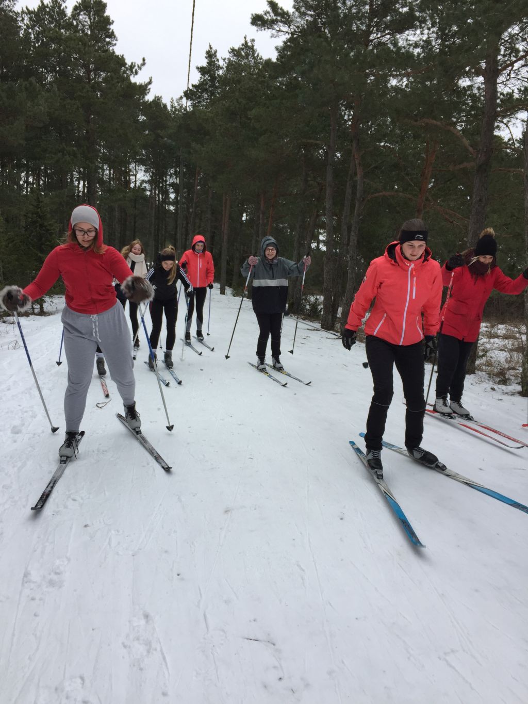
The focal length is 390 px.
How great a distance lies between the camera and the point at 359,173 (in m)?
13.1

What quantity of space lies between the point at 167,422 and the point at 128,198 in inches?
768

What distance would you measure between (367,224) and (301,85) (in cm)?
695

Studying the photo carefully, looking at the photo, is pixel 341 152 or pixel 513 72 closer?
pixel 513 72

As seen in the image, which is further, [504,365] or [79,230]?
[504,365]

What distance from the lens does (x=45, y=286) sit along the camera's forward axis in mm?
3367

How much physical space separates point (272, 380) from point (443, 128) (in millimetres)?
7517

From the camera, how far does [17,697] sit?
1.63 metres

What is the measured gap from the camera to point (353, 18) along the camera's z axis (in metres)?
10.7

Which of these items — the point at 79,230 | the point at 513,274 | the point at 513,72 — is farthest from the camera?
the point at 513,274

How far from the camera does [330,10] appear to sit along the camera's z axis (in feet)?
37.4

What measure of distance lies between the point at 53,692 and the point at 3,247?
13280 millimetres

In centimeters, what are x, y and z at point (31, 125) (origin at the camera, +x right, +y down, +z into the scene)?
(-952, -927, 1588)

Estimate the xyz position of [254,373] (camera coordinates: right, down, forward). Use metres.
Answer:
(-0.16, 0.37, 6.71)

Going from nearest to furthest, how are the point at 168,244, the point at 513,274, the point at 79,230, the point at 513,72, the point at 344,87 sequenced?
the point at 79,230, the point at 168,244, the point at 513,72, the point at 344,87, the point at 513,274

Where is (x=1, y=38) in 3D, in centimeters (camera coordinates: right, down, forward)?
(-1069, -1274, 1581)

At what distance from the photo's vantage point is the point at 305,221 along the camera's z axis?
73.5 feet

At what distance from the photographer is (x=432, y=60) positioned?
7977 millimetres

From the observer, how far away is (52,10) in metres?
17.6

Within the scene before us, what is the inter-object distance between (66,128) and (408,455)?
72.3 feet

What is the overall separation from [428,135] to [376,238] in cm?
909

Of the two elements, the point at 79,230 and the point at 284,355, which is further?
the point at 284,355

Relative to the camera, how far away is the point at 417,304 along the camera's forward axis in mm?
3432
